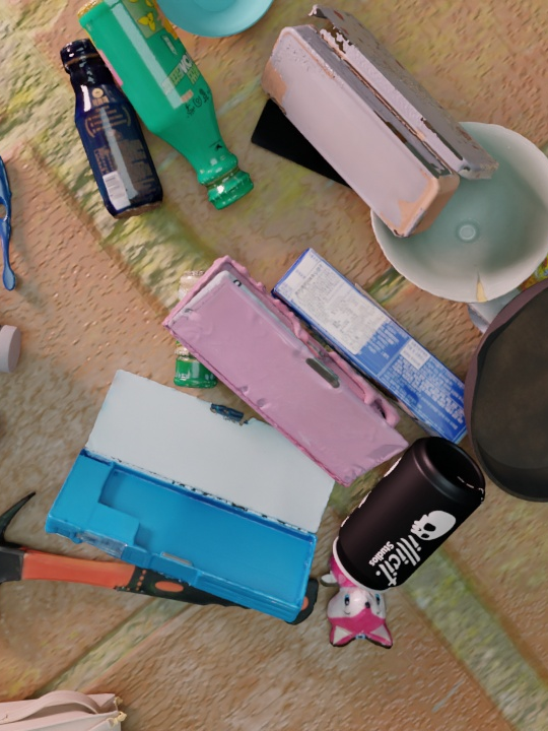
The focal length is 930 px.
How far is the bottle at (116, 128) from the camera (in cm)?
85.3
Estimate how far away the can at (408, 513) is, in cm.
85.8
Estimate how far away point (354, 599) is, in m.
0.879
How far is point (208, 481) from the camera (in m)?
0.858
